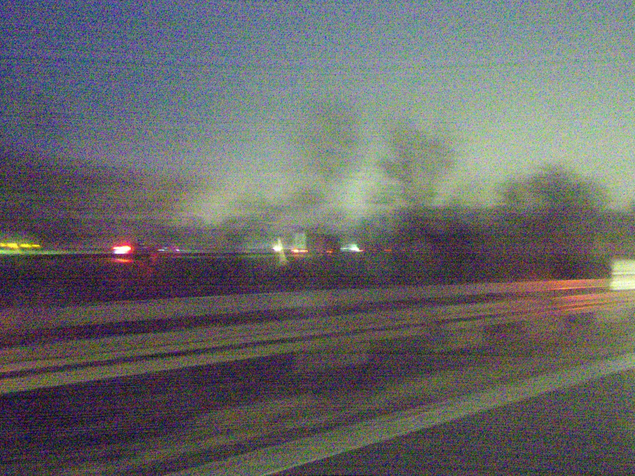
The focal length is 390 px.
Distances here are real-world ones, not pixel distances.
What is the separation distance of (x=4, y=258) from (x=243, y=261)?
5.58m

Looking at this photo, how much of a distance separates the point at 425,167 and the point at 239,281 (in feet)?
42.3

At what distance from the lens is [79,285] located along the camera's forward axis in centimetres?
807

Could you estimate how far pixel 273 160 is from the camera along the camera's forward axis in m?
9.54

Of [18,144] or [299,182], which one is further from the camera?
[299,182]

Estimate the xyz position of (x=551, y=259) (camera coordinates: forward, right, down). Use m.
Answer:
(16.23, 10.08, 0.88)

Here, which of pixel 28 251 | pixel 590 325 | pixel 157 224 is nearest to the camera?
pixel 590 325

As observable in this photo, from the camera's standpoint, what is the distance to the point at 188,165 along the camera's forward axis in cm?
876

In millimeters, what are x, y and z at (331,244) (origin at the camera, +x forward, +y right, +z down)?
(10082, 362, 152)

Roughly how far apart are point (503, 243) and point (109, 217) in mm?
12775

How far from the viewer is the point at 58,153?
753 cm

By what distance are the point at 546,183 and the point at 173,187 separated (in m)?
24.0

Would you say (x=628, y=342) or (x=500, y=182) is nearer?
(x=628, y=342)

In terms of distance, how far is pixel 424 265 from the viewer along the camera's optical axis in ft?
44.3

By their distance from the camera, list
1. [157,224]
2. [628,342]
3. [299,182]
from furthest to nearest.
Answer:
1. [299,182]
2. [157,224]
3. [628,342]

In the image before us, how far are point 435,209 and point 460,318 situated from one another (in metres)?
9.45

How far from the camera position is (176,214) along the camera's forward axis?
8.82 m

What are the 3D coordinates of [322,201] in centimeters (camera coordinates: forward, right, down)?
(1151, 17, -103)

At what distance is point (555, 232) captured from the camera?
1495cm

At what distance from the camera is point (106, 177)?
24.3 feet

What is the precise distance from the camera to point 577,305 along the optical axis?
239 inches

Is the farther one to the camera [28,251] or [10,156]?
[28,251]

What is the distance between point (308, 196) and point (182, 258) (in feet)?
11.3
